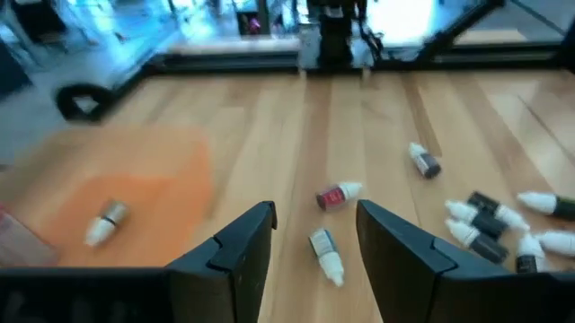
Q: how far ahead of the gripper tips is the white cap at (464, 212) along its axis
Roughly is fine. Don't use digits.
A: Thirteen centimetres.
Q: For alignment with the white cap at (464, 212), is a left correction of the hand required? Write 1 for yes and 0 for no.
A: 0
